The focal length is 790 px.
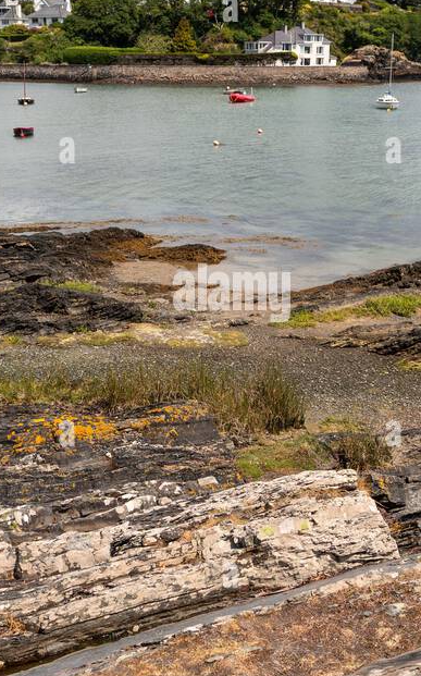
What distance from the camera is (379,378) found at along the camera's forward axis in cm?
2040

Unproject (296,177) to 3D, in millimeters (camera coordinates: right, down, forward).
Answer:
(6112, -11305, 55975)

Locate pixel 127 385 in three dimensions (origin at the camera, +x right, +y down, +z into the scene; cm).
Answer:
(-179, 105, 1727)

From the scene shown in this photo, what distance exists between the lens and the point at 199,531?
10074mm

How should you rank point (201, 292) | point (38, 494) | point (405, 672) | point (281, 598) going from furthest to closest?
1. point (201, 292)
2. point (38, 494)
3. point (281, 598)
4. point (405, 672)

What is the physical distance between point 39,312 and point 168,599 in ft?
58.2

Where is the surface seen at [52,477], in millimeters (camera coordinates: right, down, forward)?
(-2465, 2185, 12462)

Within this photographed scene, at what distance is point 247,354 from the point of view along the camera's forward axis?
22.2 m

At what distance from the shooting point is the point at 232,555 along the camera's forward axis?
981cm

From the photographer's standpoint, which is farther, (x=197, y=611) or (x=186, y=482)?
(x=186, y=482)

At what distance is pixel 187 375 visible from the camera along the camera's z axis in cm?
1820

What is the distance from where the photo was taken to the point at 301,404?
17767 millimetres

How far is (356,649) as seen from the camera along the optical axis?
8.22 meters

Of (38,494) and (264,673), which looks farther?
(38,494)

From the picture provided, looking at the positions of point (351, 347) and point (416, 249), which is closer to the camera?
point (351, 347)

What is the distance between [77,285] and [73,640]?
71.5 feet

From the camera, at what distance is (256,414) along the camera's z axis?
16140 mm

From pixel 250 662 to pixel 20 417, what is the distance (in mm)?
8460

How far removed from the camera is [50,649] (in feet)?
29.3

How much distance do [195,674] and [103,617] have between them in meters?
1.65

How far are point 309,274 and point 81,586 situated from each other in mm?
24941

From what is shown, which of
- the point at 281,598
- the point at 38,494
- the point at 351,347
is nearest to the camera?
the point at 281,598

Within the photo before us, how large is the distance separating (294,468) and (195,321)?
40.7 feet
